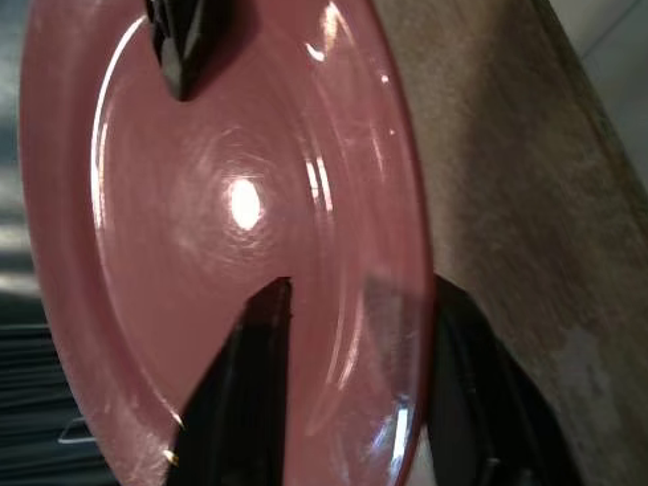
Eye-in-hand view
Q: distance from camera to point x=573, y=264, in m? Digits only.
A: 0.178
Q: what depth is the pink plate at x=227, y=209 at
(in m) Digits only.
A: 0.151
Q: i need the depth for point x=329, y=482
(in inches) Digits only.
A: 4.8
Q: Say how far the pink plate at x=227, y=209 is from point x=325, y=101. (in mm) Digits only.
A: 54
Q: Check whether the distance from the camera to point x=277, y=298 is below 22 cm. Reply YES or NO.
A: YES
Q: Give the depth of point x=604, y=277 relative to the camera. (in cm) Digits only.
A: 16.7
